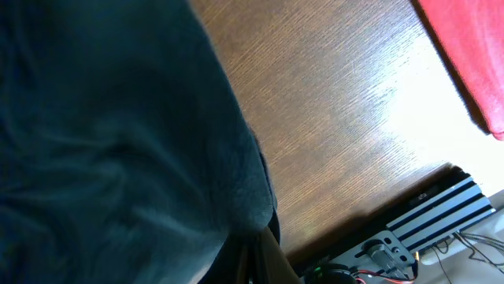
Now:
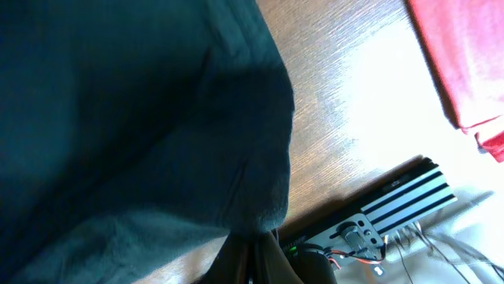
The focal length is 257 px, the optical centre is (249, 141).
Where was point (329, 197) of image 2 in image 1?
[351, 213]
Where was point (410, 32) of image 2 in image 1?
[424, 38]
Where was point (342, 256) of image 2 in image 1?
[370, 276]
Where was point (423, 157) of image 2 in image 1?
[452, 166]
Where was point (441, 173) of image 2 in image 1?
[474, 183]
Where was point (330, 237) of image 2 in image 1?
[355, 256]
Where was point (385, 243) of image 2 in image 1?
[417, 259]
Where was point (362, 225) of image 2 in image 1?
[389, 242]
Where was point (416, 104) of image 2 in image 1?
[439, 112]
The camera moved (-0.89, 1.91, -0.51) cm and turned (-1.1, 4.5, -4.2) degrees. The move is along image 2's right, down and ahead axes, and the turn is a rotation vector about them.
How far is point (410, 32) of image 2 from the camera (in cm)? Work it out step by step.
Same point in image 1: (424, 38)
Lens distortion: small
With the camera's turn undone = (424, 38) rotated by (1.1, -4.5, 4.2) degrees = (404, 49)
Disparity in y = 49 − 32 = 17 px
Pixels from centre = 49 − 141 = -92 px
Depth = (focal length × move down − pixels from centre × move ahead) / disparity = (257 × 1.91 − (-92) × (-0.51)) / 17 = (490.87 − 46.92) / 17 = 443.95 / 17 = 26.1 cm
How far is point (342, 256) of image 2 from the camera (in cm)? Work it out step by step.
Same point in image 1: (370, 276)
Lens distortion: small
With the camera's turn undone = (370, 276) rotated by (1.1, -4.5, 4.2) degrees = (336, 273)
Disparity in y = 273 − 256 = 17 px
Pixels from centre = 273 − 141 = 132 px
Depth = (focal length × move down − pixels from centre × move ahead) / disparity = (257 × 1.91 − 132 × (-0.51)) / 17 = (490.87 − (-67.32)) / 17 = 558.19 / 17 = 32.8 cm
